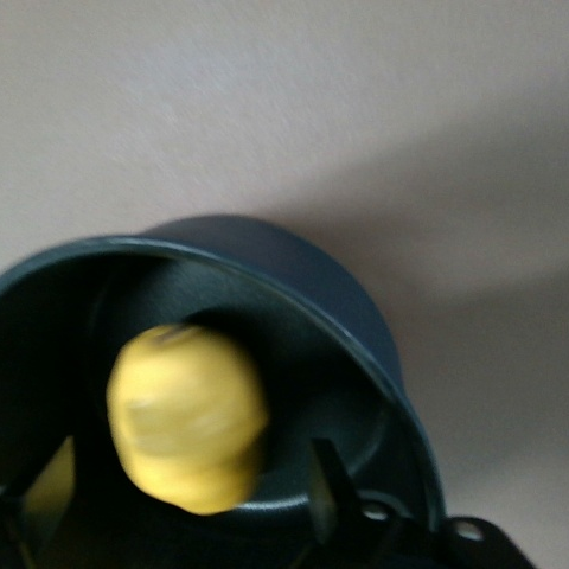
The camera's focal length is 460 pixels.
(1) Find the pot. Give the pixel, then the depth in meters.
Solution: (364, 344), 0.115 m
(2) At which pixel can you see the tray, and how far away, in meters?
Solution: no tray in view
